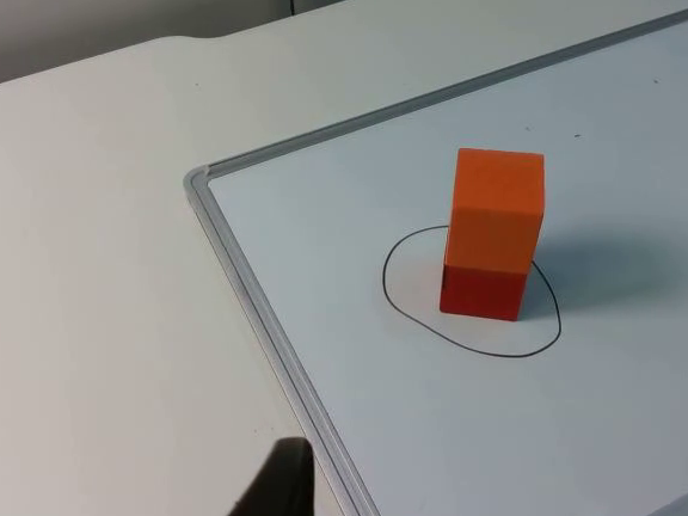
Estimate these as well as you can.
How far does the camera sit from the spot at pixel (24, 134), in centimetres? about 64.4cm
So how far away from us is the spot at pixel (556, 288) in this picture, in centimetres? about 48.6cm
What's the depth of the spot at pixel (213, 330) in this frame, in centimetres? about 48.4cm
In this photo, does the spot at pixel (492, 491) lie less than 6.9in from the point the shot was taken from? no
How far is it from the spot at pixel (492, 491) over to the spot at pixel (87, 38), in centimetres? about 61.2cm
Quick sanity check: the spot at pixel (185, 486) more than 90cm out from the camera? no
